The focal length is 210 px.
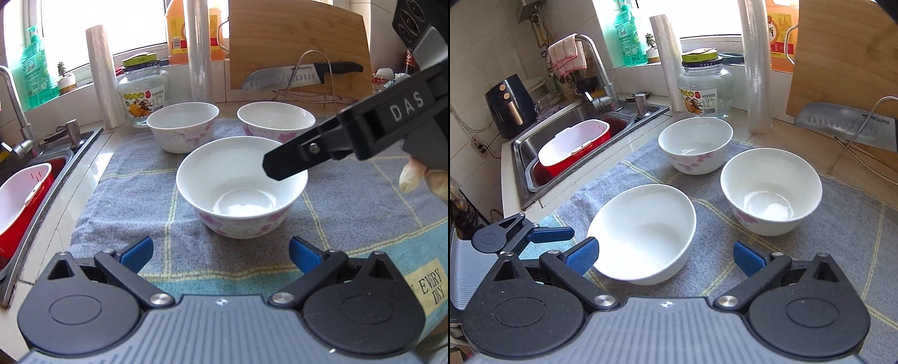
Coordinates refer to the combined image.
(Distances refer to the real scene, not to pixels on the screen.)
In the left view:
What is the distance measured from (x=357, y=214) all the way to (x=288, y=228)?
0.290 ft

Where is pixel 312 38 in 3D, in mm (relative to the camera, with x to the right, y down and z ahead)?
(194, -325, 337)

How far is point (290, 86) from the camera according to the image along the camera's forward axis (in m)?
0.376

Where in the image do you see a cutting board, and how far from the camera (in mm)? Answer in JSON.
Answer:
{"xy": [296, 42], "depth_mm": 343}

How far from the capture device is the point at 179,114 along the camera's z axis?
1.049 feet

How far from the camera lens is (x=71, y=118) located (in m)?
0.442

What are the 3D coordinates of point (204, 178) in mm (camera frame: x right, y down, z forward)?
(-18, -8, 196)

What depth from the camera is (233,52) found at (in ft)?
1.178

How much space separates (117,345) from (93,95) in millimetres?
556

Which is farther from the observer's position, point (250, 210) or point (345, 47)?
point (345, 47)

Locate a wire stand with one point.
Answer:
[303, 74]

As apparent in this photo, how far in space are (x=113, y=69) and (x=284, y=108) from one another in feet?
1.164

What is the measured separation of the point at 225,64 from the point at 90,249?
447mm

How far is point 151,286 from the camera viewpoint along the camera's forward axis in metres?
0.068

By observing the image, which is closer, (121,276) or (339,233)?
(121,276)

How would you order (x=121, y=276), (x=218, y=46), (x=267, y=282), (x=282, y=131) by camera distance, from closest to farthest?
1. (x=121, y=276)
2. (x=267, y=282)
3. (x=282, y=131)
4. (x=218, y=46)

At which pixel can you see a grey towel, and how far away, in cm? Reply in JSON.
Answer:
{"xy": [350, 196], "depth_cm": 21.5}

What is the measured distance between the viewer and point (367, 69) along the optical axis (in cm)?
34.7

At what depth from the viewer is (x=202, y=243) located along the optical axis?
0.551 feet

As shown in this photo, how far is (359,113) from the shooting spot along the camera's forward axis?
54 millimetres
